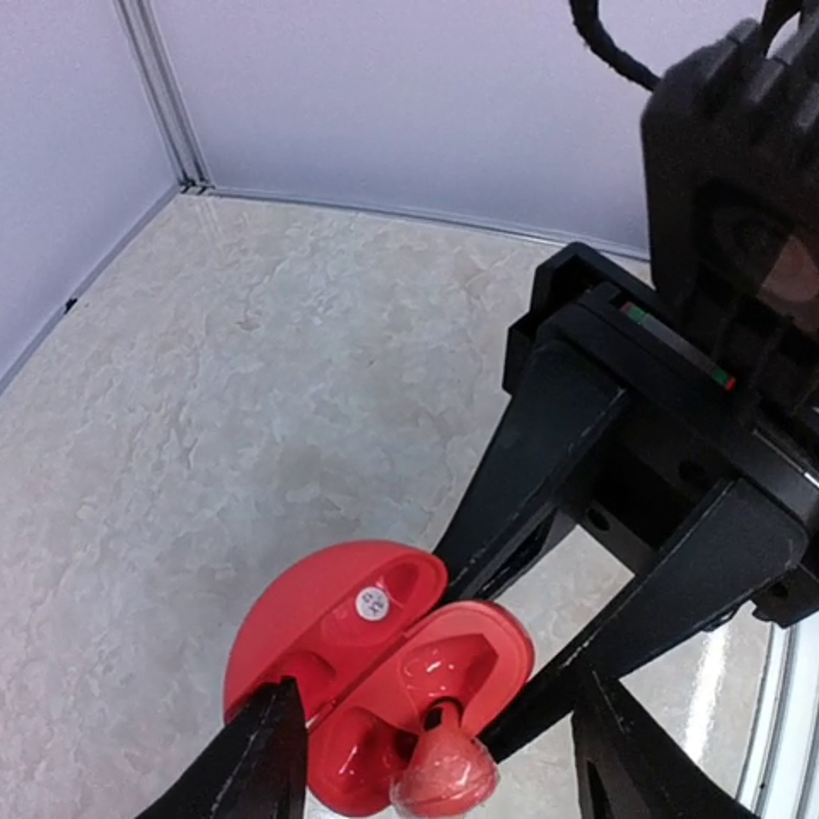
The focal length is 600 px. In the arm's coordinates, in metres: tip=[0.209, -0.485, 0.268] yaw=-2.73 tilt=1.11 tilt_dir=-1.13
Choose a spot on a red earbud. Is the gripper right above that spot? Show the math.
Red earbud: pixel (446, 772)
Going straight down, the gripper lands at: (437, 708)
Gap right in the image: about 0.001 m
Gap up in the image: about -0.012 m
Image right, in the arm's axes = (cos(yaw), sin(yaw)) = (cos(-2.73), sin(-2.73)) = (-0.916, -0.400)
Image up, in the arm's axes = (-sin(yaw), cos(yaw)) = (0.400, -0.916)
Move = gap right * image right + gap up * image up = 0.001 * (-0.916, -0.400) + (-0.012) * (0.400, -0.916) = (-0.006, 0.011) m
Goal = tip + move = (0.209, -0.485) + (-0.006, 0.011) = (0.203, -0.474) m
Length of the move = sqrt((-0.006)^2 + 0.011^2) = 0.013 m
Lined up (within 0.02 m)? 0.013 < 0.02, so yes
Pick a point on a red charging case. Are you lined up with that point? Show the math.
Red charging case: pixel (328, 623)
Going straight down, the gripper lands at: (437, 708)
Gap right in the image: about -0.015 m
Gap up in the image: about 0.012 m
Image right, in the arm's axes = (cos(yaw), sin(yaw)) = (cos(-2.73), sin(-2.73)) = (-0.916, -0.400)
Image up, in the arm's axes = (-sin(yaw), cos(yaw)) = (0.400, -0.916)
Move = gap right * image right + gap up * image up = -0.015 * (-0.916, -0.400) + 0.012 * (0.400, -0.916) = (0.019, -0.005) m
Goal = tip + move = (0.209, -0.485) + (0.019, -0.005) = (0.228, -0.490) m
Length of the move = sqrt(0.019^2 + (-0.005)^2) = 0.01965 m
Lined up (within 0.02 m)? 0.01965 < 0.02, so yes
